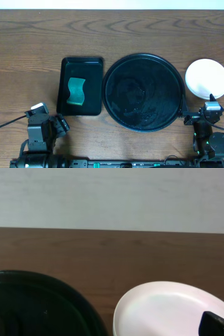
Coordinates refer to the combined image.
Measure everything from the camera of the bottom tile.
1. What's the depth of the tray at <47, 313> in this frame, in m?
That's 0.309 m.
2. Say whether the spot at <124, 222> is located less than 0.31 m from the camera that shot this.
Nope
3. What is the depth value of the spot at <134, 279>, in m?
Estimated at 0.412 m.
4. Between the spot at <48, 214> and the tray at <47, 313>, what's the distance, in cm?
I get 36.6 cm.
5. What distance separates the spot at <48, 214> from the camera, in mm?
Its depth is about 592 mm.
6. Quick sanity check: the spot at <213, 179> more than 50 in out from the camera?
Nope
